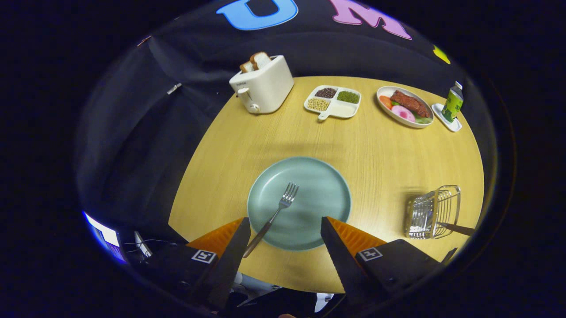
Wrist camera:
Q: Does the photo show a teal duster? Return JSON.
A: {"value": false}
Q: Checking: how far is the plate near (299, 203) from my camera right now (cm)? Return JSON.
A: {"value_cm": 27.8}
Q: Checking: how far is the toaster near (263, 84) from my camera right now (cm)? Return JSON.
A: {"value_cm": 33.9}
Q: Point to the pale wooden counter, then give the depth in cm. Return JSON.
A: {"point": [309, 136], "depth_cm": 35.5}
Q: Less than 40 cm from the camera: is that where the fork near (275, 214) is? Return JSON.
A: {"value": true}
